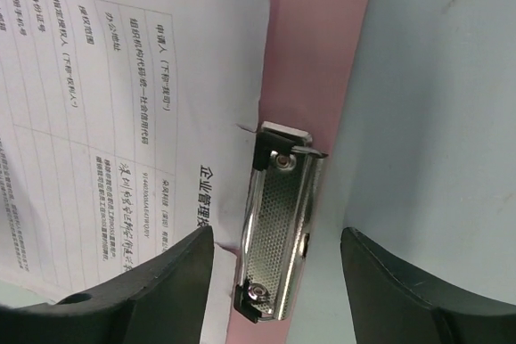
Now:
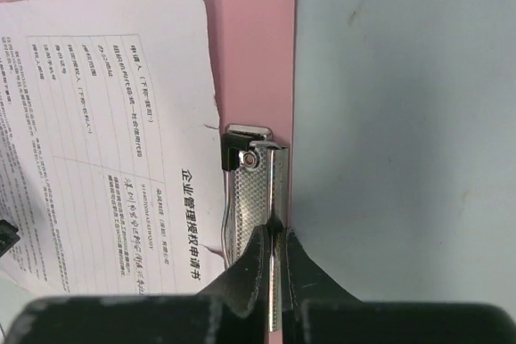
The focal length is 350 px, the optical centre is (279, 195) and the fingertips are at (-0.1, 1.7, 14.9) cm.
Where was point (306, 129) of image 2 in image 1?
[350, 137]
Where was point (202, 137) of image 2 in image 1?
[233, 137]
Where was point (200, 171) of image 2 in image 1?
[224, 171]
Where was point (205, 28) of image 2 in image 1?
[265, 29]
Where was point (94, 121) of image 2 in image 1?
[83, 95]
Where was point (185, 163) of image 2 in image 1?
[207, 160]
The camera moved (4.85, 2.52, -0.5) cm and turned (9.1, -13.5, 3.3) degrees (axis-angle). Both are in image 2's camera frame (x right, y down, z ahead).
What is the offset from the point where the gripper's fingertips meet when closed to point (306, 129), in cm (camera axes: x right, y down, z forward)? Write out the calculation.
In image 1: (350, 137)
Lens distortion: small
Without the rotation = (350, 137) rotated by (-9.1, 13.5, -3.3) degrees = (438, 184)
Shift in x = 438 - 306 = 132 px
Pixels from centre = 438 - 279 = 159 px
Depth = (focal length · move right - pixels from centre · move ahead) / shift = (350 · 4.85 - 159 · (-0.5)) / 132 = (1697.5 - (-79.5)) / 132 = 1777 / 132 = 13.5 cm
Right of the camera = (x - centre x) · depth / focal length = (306 - 279) · 13.5 / 350 = 1.0 cm
Down from the camera = (y - centre y) · depth / focal length = (129 - 195) · 13.5 / 350 = -2.5 cm
Offset = (right, down, depth) - fingertips = (1.0, -2.5, 13.5) - (-0.1, 1.7, 14.9) = (1.1, -4.2, -1.4) cm
Between the fingers? no
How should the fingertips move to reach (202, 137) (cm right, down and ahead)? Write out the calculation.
In image 1: (233, 137)
Lens distortion: small
Without the rotation = (233, 137) rotated by (-9.1, 13.5, -3.3) degrees = (314, 194)
Shift in x = 314 - 202 = 112 px
Pixels from centre = 314 - 279 = 35 px
Depth = (focal length · move right - pixels from centre · move ahead) / shift = (350 · 4.85 - 35 · (-0.5)) / 112 = (1697.5 - (-17.5)) / 112 = 1715 / 112 = 15.3 cm
Right of the camera = (x - centre x) · depth / focal length = (202 - 279) · 15.3 / 350 = -3.4 cm
Down from the camera = (y - centre y) · depth / focal length = (137 - 195) · 15.3 / 350 = -2.5 cm
Offset = (right, down, depth) - fingertips = (-3.4, -2.5, 15.3) - (-0.1, 1.7, 14.9) = (-3.3, -4.2, 0.4) cm
Between the fingers? no
